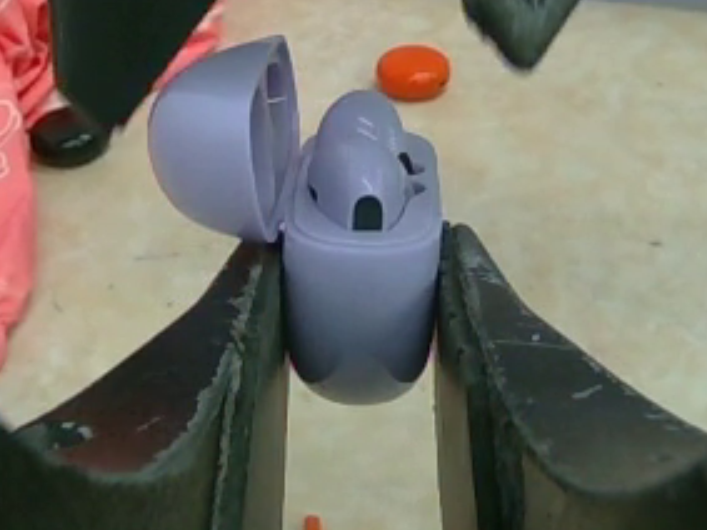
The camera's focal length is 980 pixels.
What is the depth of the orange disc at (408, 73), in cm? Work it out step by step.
Physical size ≈ 4.5 cm
Endpoints: (378, 73), (448, 73)
Size in the image = 448 - 378 = 70 px
Distance = focal length × physical size / size in the image = 980 × 4.5 / 70 = 63.0 cm
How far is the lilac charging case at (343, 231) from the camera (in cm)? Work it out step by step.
Physical size ≈ 4.7 cm
Endpoints: (214, 55), (428, 347)
Size in the image = √((428 - 214)² + (347 - 55)²) = 362 px
Distance = focal length × physical size / size in the image = 980 × 4.7 / 362 = 12.7 cm
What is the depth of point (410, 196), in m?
0.130
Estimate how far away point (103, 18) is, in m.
0.166
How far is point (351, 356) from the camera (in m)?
0.119
